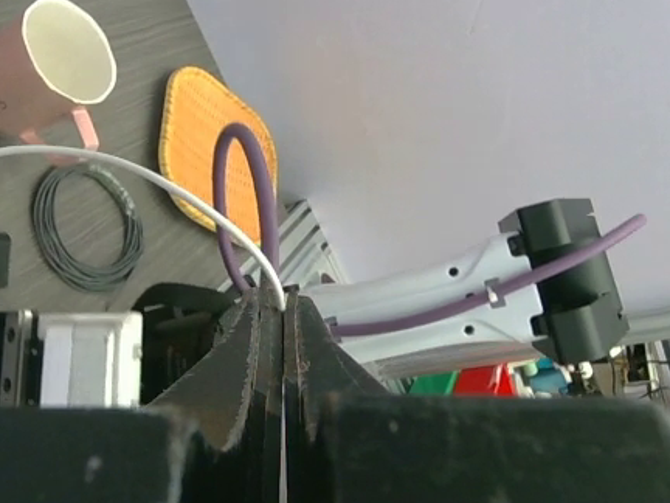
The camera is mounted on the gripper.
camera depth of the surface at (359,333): 37 cm.
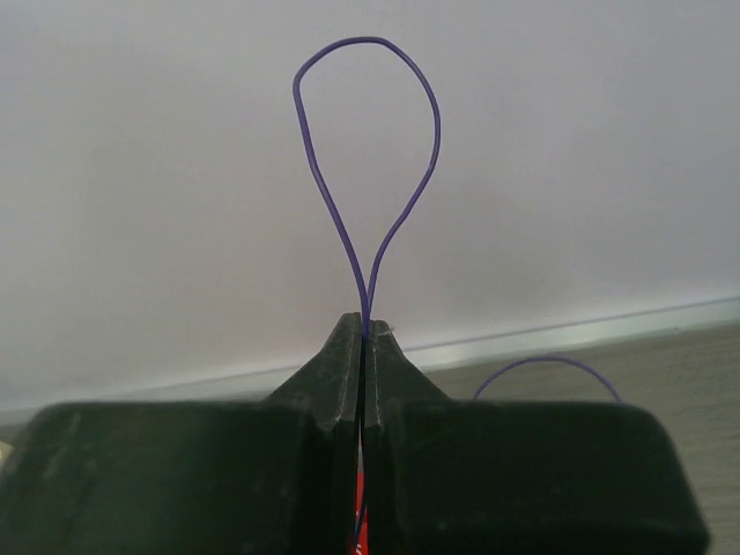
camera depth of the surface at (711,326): 44 cm.
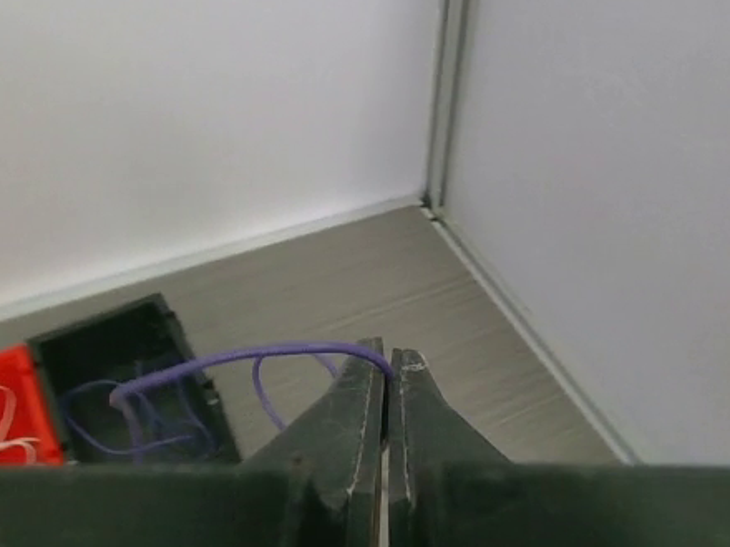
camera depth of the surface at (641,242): 55 cm.
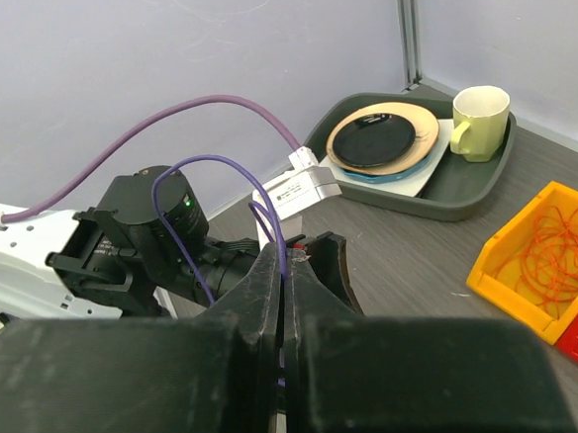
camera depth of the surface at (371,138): 71 cm.
